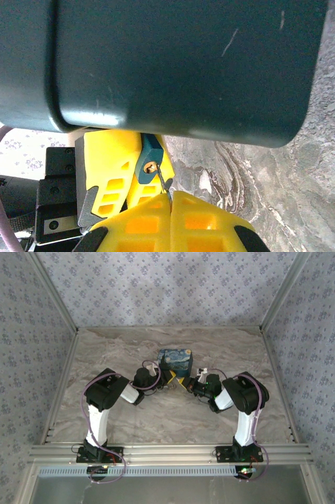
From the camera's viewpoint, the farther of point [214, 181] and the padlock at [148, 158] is point [214, 181].
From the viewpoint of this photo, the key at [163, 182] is 108 mm away.
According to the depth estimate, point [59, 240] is 138 mm from the camera.
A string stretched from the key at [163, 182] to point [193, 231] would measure 48 mm.
